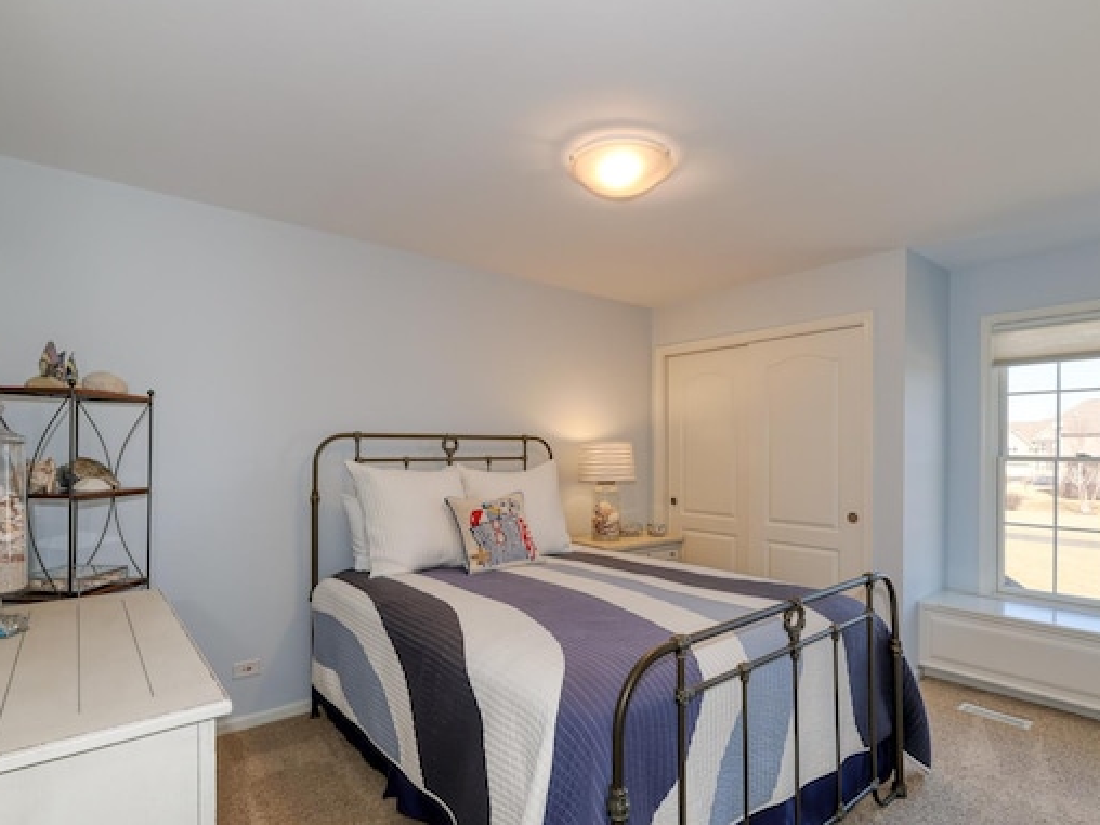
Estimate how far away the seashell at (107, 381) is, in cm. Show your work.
Opposite edges: (80, 381), (128, 386)
Physical span ≈ 17.6 cm
Span in the image = √((128 − 80)² + (386 − 381)²) = 48 px
Focal length ≈ 630 px
Depth = focal length × physical span ÷ span in the image = 630 × 17.6 ÷ 48 = 231.0 cm
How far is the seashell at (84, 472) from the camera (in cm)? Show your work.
Opposite edges: (56, 478), (116, 478)
Physical span ≈ 21.4 cm
Span in the image = 116 − 56 = 60 px
Depth = focal length × physical span ÷ span in the image = 630 × 21.4 ÷ 60 = 224.7 cm
